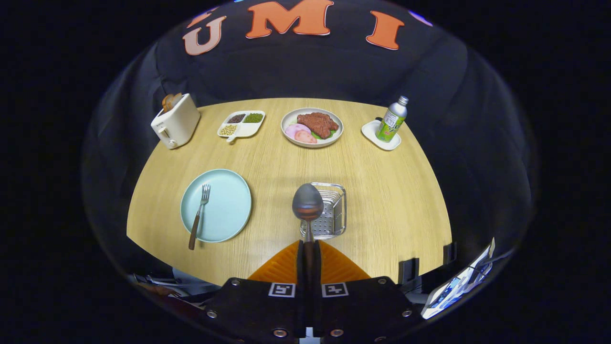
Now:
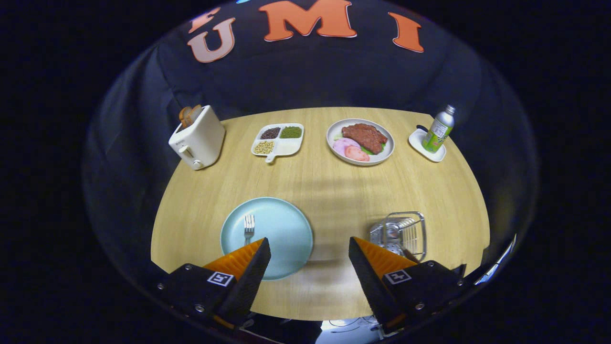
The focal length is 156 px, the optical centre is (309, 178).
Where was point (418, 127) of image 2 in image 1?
[377, 118]
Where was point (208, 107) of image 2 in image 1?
[187, 95]
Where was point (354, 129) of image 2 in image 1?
[308, 117]
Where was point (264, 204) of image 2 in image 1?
[219, 175]
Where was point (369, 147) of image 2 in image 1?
[318, 132]
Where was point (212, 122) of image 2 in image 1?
[188, 108]
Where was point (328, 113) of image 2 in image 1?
[291, 103]
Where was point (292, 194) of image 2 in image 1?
[244, 169]
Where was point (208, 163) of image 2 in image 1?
[181, 143]
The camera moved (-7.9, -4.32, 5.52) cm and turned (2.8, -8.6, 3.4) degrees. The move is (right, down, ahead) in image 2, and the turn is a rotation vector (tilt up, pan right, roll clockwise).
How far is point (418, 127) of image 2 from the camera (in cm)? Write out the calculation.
Match in image 1: (377, 118)
Lens distortion: too large to triangulate
Estimated depth ≈ 47.6 cm
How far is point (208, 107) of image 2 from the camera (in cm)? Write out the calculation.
Match in image 1: (187, 95)
Lens distortion: too large to triangulate
Estimated depth ≈ 41.8 cm
